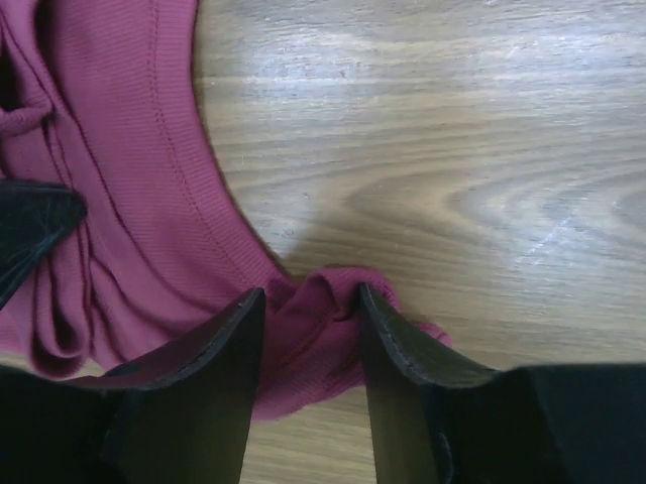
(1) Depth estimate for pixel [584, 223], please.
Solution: 128 millimetres
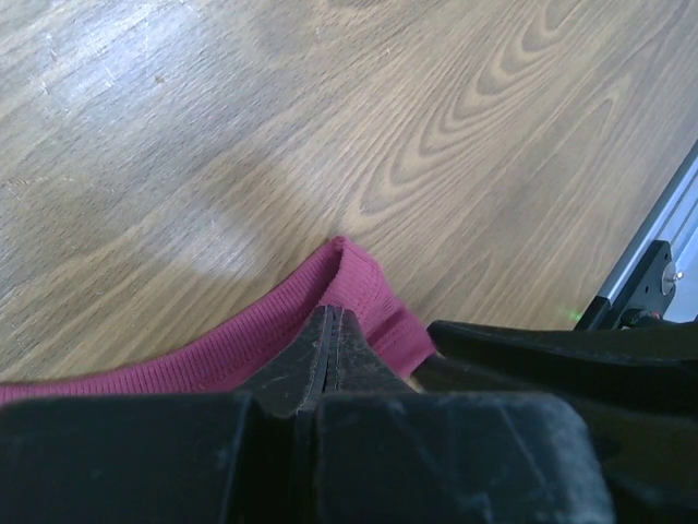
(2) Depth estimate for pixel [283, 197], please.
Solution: 151 millimetres
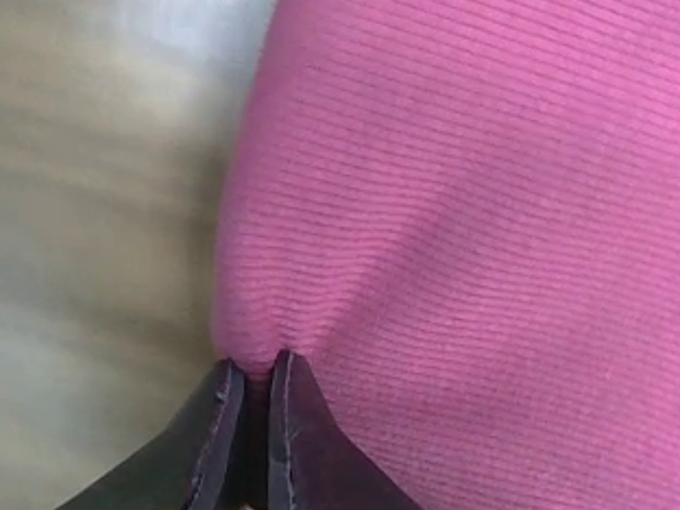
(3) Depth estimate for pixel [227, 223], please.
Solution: 139 millimetres
